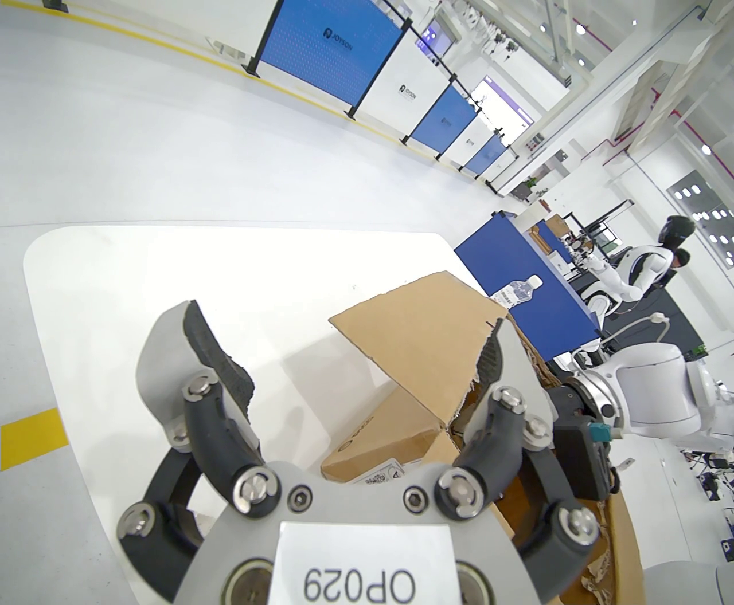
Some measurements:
How much depth separates the spot at 334,270 from the spot at 581,44?
Answer:
~4.01 meters
From where the camera sits, does the spot at 125,579 lie nearer than the spot at 242,283? (yes/no)
Answer:
Yes
Next: the spot at 185,33 or the spot at 358,43, which is closer to the camera?
Answer:
The spot at 185,33
Along the viewing direction, how far away is the spot at 258,11?
Answer:
~1.96 meters
